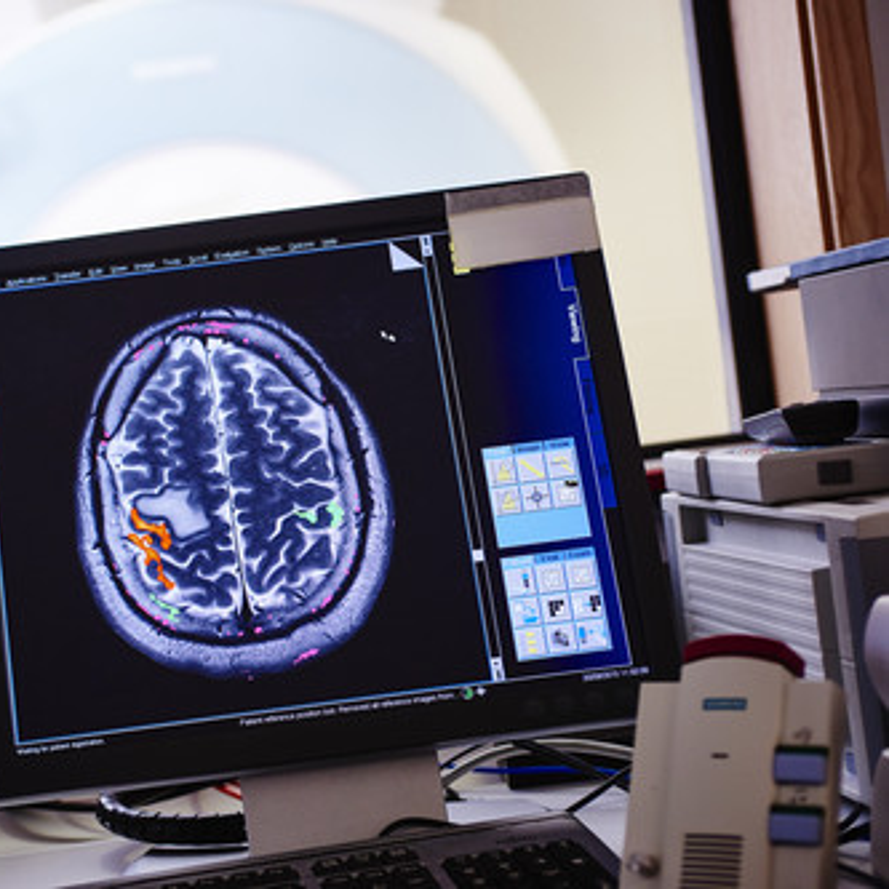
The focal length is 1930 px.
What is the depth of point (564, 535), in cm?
118.8
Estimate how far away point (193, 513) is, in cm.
120.1
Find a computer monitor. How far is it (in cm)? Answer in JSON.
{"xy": [297, 495], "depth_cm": 120.2}
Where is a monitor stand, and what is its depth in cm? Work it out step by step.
Position in the image: (340, 802)
Opposite edges: (246, 818), (439, 783)
Span in the image = sqrt((439 - 246)**2 + (818 - 783)**2) = 196 px
Real span ~ 11.9 cm
Depth = focal length * real span / span in the image = 1930 * 11.9 / 196 = 117.2 cm
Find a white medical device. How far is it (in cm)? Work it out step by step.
Position in the image: (735, 772)
Opposite edges: (708, 884), (770, 639)
Span in the image = sqrt((770 - 708)**2 + (884 - 639)**2) = 253 px
Real span ~ 13.0 cm
Depth = focal length * real span / span in the image = 1930 * 13.0 / 253 = 99.2 cm
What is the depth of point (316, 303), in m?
1.221
